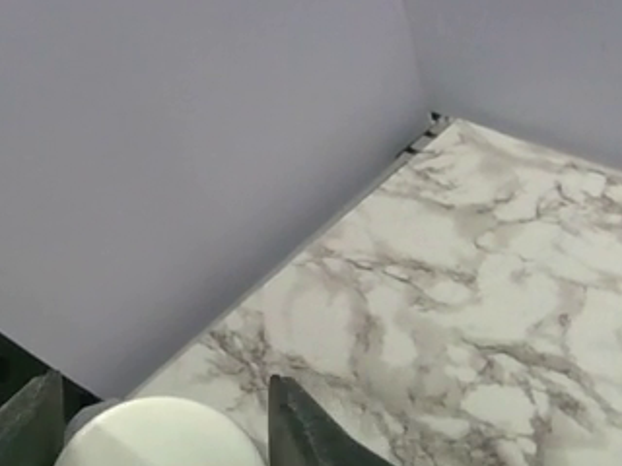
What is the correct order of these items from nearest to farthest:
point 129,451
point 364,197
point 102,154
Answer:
point 129,451, point 102,154, point 364,197

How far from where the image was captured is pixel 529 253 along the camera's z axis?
2.330ft

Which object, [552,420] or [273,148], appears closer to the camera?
[552,420]

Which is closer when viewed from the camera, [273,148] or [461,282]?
[461,282]

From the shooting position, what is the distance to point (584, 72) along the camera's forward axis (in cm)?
71.7

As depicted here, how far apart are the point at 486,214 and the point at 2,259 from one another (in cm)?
44.8

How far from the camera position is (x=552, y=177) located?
76.5 cm

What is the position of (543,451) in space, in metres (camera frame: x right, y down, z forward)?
(0.169, 0.161, 0.576)

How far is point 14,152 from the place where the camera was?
58.9cm

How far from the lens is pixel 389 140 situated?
88.4 cm

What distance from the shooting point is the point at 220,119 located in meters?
0.714

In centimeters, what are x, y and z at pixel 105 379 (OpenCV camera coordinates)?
(-20.5, 14.6, 73.5)

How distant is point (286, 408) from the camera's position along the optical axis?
124 mm

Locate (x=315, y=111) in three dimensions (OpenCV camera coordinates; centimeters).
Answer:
(0.3, -12.2, 79.2)

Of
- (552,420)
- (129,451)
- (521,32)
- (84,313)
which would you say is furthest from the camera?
(521,32)

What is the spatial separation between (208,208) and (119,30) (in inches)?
7.83

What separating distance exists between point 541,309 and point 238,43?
1.147 feet

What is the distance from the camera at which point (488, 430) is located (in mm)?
599

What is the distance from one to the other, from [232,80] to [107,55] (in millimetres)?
131

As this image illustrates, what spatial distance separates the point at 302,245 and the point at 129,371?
9.12 inches

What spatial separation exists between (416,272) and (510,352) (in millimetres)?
123

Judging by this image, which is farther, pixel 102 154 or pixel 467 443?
pixel 102 154

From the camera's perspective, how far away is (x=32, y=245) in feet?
2.058
